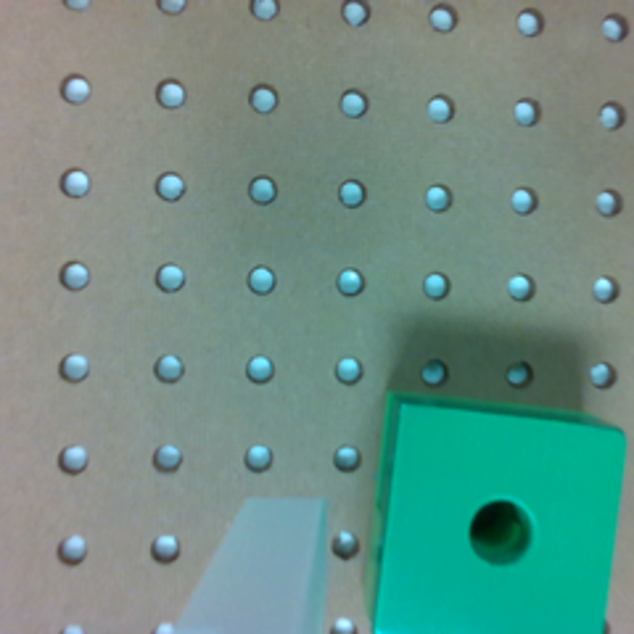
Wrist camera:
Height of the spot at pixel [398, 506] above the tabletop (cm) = 3
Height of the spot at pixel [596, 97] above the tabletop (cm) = 0
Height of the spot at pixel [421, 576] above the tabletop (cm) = 3
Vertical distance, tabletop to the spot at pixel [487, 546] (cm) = 2
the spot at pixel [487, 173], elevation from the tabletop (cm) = 0
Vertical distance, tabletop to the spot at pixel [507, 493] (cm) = 3
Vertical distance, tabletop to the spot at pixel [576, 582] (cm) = 3
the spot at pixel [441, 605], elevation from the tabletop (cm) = 3
